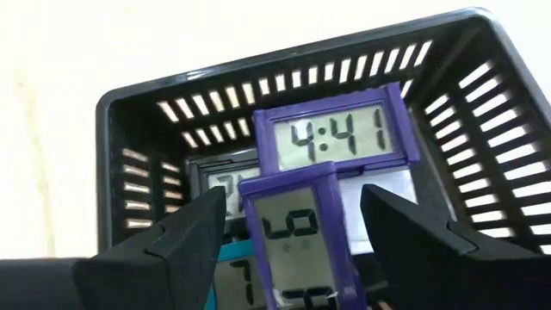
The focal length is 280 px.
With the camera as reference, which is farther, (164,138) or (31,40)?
(31,40)

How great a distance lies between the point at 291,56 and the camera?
4.18 inches

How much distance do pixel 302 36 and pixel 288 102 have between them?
0.066 meters

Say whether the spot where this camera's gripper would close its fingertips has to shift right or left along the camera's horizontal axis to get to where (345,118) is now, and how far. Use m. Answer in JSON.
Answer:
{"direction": "right", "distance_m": 0.020}

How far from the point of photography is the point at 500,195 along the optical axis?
0.369ft

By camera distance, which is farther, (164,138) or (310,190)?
(164,138)

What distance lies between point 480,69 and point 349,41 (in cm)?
5.4

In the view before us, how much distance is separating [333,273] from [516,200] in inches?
3.02

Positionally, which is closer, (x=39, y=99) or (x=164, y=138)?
(x=164, y=138)

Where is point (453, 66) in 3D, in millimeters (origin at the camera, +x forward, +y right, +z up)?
(121, 78, 39)

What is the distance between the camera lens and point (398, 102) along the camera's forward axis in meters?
0.115

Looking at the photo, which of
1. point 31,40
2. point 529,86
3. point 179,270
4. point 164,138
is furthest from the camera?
point 31,40

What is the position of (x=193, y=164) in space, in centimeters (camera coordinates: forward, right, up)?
(14.8, -4.3, -0.5)

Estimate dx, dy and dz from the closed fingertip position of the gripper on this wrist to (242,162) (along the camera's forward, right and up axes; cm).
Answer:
(3.4, -2.7, 1.5)

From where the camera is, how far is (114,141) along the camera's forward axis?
103mm

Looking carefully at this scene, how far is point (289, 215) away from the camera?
0.100 m

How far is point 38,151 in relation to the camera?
0.161 meters

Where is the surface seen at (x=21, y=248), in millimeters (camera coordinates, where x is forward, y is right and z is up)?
(145, -131, -48)

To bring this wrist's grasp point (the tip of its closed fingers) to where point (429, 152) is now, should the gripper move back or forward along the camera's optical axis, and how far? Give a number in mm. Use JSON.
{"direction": "forward", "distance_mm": 34}

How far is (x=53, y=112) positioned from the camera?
168 millimetres

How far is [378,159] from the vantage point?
11.3 centimetres

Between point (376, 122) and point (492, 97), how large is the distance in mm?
44

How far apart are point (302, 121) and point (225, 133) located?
0.041 meters

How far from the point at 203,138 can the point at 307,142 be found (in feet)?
0.177

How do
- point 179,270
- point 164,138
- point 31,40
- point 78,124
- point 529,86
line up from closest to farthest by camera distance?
point 179,270
point 529,86
point 164,138
point 78,124
point 31,40

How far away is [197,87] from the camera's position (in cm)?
10.9

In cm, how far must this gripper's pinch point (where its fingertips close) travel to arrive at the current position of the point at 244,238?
3.8
